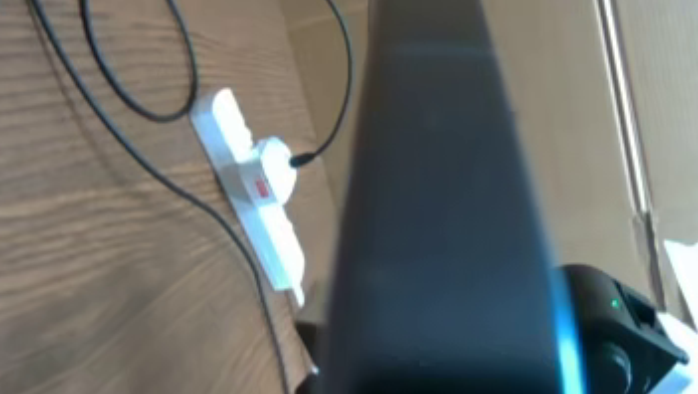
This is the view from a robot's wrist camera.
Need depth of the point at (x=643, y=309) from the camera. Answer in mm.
334 mm
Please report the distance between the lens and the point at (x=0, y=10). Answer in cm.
37.5 cm
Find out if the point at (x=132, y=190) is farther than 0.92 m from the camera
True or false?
False
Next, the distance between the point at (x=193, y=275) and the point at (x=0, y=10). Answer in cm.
22.1 cm
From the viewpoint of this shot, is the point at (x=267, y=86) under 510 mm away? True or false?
False
